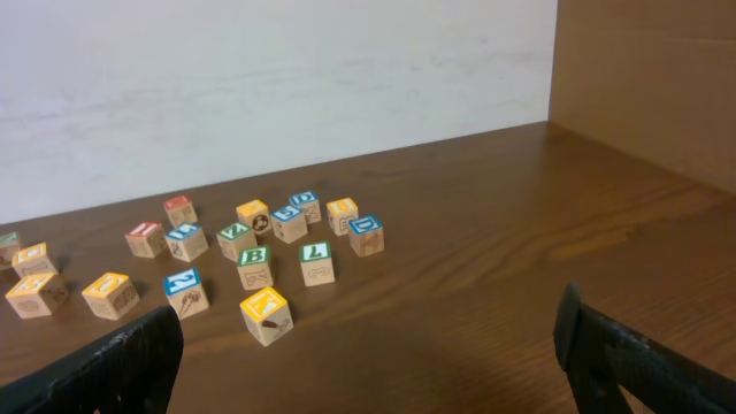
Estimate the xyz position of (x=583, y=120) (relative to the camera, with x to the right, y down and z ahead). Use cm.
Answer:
(38.7, -15.0, 65.3)

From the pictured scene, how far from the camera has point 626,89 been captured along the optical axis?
566 mm

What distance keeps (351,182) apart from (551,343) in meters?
0.351

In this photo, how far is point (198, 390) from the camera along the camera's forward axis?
27.7 centimetres

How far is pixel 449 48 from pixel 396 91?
0.112 m

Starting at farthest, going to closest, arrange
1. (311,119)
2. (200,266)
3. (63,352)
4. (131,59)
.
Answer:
1. (311,119)
2. (131,59)
3. (200,266)
4. (63,352)

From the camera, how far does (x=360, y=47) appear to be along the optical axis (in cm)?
57.1

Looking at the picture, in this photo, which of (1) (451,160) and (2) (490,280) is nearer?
(2) (490,280)

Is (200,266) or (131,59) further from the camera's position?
(131,59)

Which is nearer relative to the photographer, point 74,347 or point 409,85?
point 74,347

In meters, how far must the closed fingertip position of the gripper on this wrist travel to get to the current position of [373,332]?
0.227

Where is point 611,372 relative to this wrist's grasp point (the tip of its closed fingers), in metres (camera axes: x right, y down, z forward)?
(0.051, -0.001, -0.019)

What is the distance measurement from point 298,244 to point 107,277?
188 mm

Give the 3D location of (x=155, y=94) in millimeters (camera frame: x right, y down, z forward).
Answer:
(-291, -154, 516)

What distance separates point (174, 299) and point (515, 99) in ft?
2.126

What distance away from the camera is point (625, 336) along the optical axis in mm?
72

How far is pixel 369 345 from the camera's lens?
0.299 metres

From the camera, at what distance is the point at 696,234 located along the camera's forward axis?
0.390 metres

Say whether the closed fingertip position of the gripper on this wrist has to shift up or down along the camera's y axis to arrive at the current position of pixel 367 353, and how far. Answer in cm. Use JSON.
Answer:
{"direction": "down", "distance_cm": 8.2}

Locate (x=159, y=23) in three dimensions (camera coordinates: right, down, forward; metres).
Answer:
(-0.267, -0.237, 0.482)

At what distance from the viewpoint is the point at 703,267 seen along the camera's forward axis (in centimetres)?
34.6

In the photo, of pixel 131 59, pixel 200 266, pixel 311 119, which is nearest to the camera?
pixel 200 266

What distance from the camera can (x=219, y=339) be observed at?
31.7cm

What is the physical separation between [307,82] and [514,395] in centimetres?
48.7

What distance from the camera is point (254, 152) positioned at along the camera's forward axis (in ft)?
1.943

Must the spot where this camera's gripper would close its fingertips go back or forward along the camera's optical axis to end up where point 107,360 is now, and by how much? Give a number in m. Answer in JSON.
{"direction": "back", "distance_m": 0.026}

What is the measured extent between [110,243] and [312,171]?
29.2 centimetres
